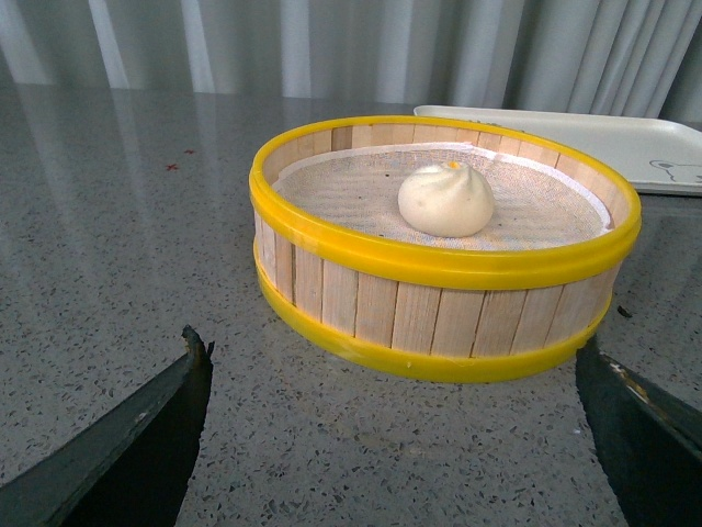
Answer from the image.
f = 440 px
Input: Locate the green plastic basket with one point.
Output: Not in the image
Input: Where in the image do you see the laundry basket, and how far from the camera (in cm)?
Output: Not in this picture
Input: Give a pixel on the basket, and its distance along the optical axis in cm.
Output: (439, 307), 18.0 cm
